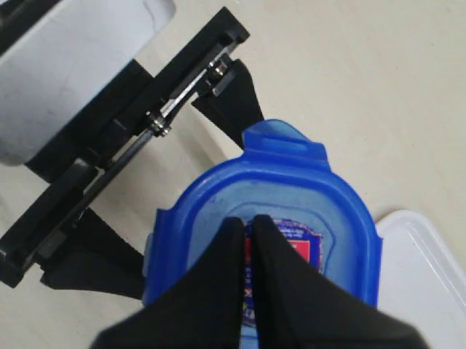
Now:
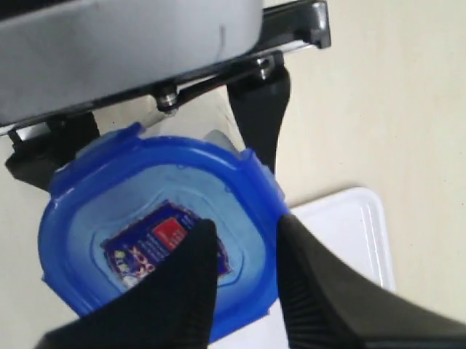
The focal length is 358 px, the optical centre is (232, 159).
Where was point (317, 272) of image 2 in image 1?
on the gripper
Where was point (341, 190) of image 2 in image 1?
[378, 220]
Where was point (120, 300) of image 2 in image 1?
on the gripper
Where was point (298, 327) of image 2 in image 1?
on the gripper
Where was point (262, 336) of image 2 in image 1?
out of view
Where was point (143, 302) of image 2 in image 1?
on the gripper
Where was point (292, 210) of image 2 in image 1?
hidden
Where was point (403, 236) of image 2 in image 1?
out of view
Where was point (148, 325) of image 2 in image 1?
on the gripper
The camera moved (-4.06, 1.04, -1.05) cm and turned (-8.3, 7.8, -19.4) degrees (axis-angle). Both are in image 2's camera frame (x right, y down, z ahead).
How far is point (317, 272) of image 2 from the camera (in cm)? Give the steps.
Same point in image 1: it moves with the camera, so can't triangulate
Depth: about 7.9 cm
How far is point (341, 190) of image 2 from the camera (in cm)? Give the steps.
Same point in image 1: (378, 220)
Lens distortion: small
Without the rotation = (378, 220) rotated by (8.3, -7.8, 19.4) degrees = (304, 201)
Shift in x = 304 - 341 = -37 px
Pixels from centre = 304 - 232 = 72 px
Depth = (focal length * move right - pixels from centre * move ahead) / shift = (358 * (-4.06) - 72 * (-1.05)) / (-37) = (-1453.48 - (-75.6)) / (-37) = -1377.88 / (-37) = 37.2 cm
